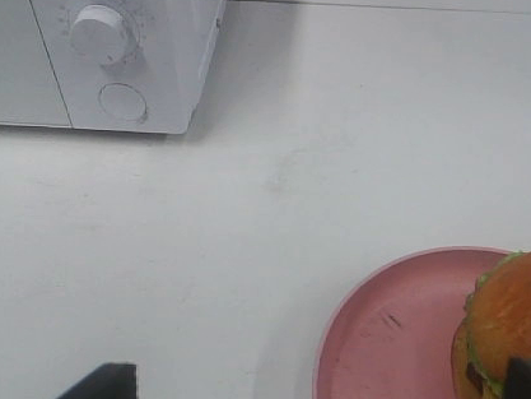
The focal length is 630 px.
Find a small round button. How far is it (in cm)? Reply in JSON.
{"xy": [103, 37], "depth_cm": 43.7}
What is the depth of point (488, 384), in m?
0.32
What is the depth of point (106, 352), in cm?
40.0
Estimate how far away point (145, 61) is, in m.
0.47
